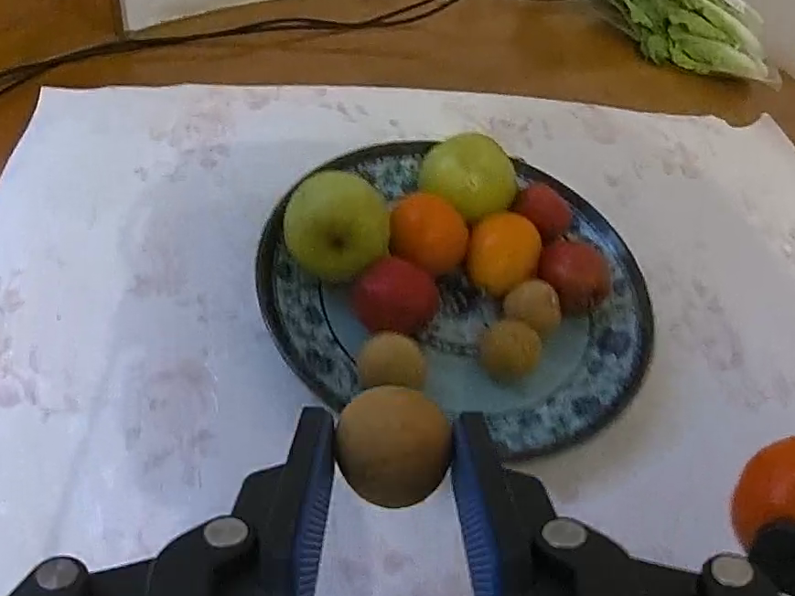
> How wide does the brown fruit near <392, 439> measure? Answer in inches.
0.9 inches
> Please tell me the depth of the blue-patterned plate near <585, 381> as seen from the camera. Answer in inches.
8.7 inches
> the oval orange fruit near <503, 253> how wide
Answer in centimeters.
3.1 centimeters
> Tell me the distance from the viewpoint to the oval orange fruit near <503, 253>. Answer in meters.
0.232 meters
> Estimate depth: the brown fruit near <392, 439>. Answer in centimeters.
10.9 centimeters
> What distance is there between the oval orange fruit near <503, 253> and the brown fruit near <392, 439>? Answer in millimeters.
138 millimeters
